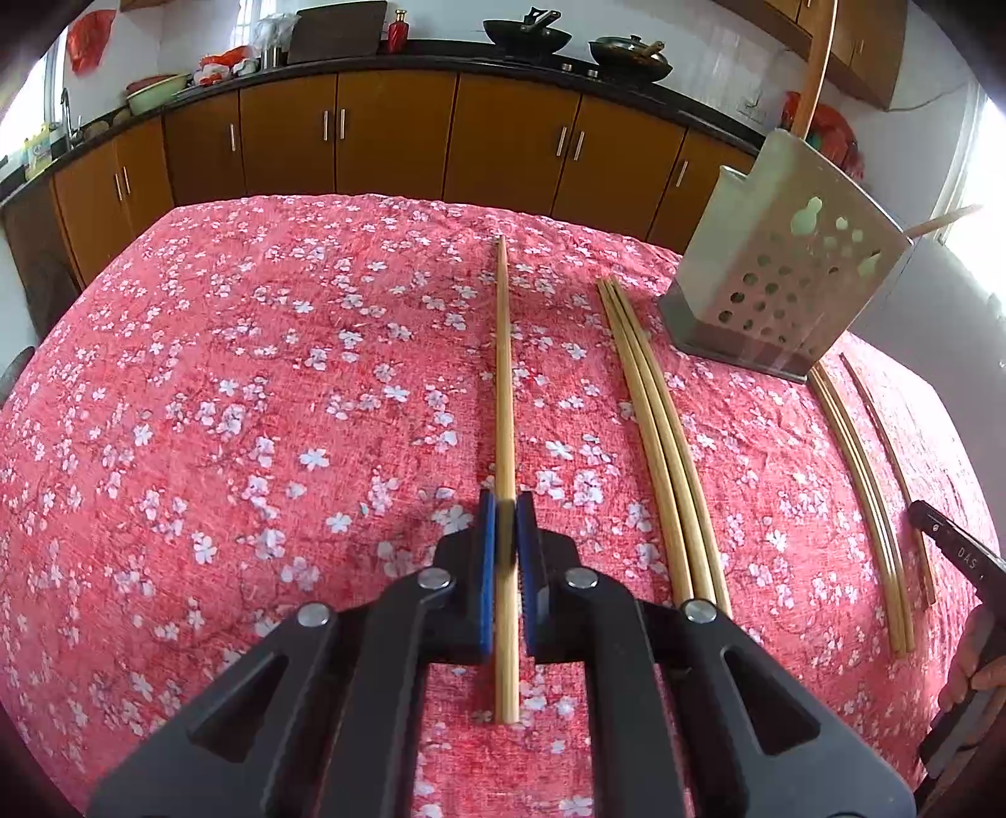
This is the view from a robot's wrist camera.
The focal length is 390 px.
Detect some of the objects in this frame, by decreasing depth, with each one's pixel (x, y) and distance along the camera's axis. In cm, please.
wooden cabinet: [695, 174], 104.8 cm
wooden cabinet: [619, 160], 104.2 cm
wooden cabinet: [509, 138], 99.4 cm
wooden cabinet: [393, 126], 93.2 cm
wooden cabinet: [288, 131], 87.5 cm
utensil holder: [781, 258], 15.2 cm

